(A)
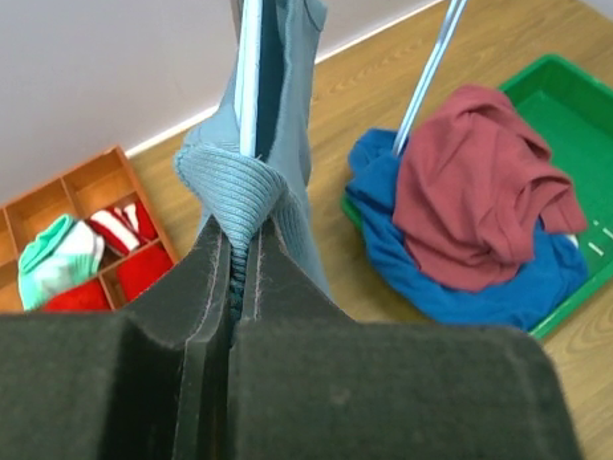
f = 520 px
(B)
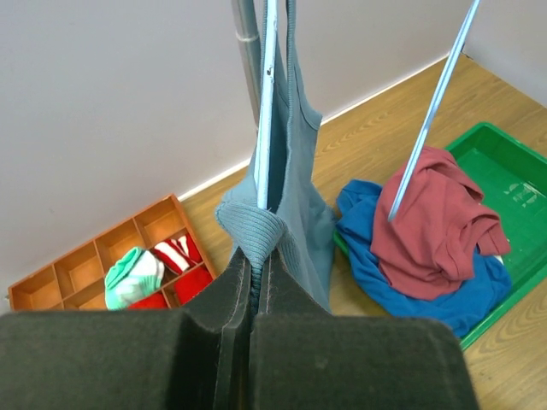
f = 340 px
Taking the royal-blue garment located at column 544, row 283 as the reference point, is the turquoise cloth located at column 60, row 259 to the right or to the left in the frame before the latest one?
left
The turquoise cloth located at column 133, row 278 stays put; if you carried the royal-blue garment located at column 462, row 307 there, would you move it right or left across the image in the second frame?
left
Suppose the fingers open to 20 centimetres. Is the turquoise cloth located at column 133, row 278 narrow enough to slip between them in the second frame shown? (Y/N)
Y.
